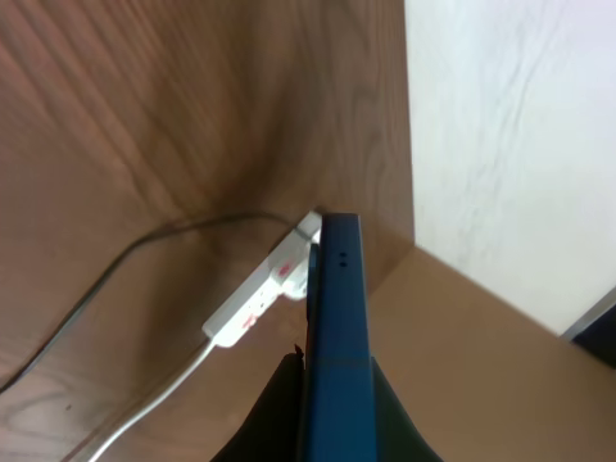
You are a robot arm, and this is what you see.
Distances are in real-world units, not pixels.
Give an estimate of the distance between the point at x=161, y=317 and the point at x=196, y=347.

10.3cm

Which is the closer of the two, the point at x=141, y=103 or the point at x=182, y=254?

The point at x=141, y=103

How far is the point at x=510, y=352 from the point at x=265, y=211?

59.4cm

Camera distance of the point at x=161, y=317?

46.2cm

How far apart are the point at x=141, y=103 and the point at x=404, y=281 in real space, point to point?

73.4cm

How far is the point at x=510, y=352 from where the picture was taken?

78.7cm

